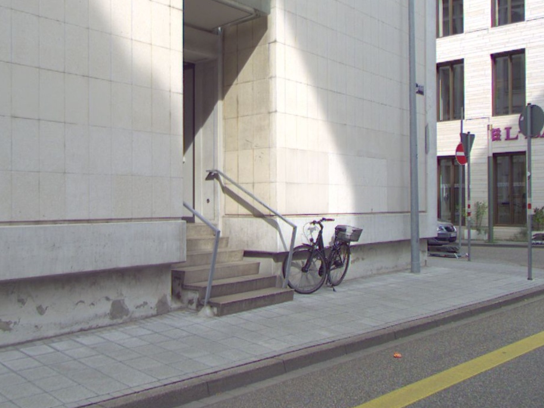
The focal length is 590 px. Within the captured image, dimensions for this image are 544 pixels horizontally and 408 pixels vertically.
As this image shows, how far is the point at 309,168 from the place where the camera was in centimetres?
957

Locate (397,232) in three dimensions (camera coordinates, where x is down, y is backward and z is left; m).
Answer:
(0.53, -11.93, -2.36)

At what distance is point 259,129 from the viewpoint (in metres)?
9.09

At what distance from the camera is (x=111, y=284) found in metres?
6.53

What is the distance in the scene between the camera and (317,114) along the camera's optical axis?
9706 mm

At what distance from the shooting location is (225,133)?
374 inches

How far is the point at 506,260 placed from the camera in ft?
51.7

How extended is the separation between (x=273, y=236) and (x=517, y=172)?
83.3 ft

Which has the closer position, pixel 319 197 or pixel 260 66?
pixel 260 66

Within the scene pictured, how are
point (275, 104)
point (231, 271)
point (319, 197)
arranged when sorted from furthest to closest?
point (319, 197), point (275, 104), point (231, 271)

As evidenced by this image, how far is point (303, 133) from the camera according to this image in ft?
31.0

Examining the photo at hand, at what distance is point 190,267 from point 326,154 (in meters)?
3.44

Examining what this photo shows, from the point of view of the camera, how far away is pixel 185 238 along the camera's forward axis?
837 cm

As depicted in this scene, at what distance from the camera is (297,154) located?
366 inches

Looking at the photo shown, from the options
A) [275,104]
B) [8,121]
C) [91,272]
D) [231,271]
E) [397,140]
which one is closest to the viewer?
[8,121]

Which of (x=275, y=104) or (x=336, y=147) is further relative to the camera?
(x=336, y=147)

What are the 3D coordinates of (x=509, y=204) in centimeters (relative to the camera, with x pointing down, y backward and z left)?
(0, -2996, -1098)

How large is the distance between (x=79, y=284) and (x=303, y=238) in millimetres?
4081

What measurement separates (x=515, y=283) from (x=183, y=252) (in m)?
6.59

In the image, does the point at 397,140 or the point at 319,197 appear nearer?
the point at 319,197

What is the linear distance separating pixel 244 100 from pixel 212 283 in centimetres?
310

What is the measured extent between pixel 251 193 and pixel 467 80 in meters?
20.5

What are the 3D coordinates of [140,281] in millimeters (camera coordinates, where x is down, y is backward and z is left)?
(890, -6873, 1560)
